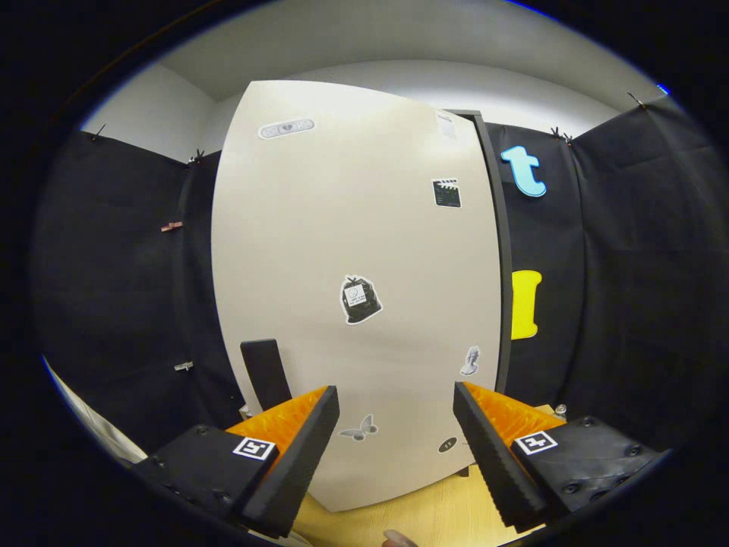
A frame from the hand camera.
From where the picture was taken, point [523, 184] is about 0.758 meters away.
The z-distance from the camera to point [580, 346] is 0.700 meters.
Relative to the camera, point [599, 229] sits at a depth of 0.628 meters.
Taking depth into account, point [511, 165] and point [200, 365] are 1.525 meters apart.
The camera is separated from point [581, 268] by 0.722 meters.
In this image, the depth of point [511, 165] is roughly 0.764 meters.
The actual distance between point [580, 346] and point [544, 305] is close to 0.305 meters.
